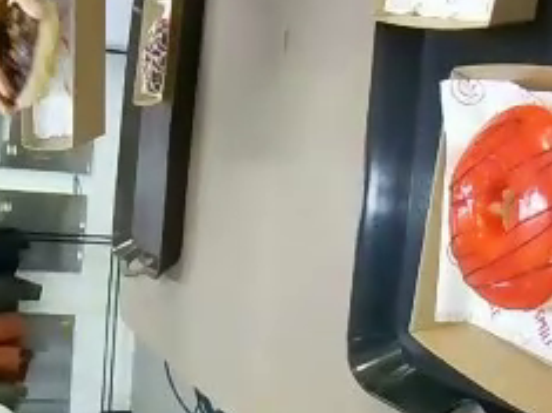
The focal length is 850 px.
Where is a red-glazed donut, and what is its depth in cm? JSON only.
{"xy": [527, 193], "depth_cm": 36.3}
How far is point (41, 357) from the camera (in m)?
4.502
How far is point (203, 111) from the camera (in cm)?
94.7
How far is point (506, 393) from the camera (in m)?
0.379
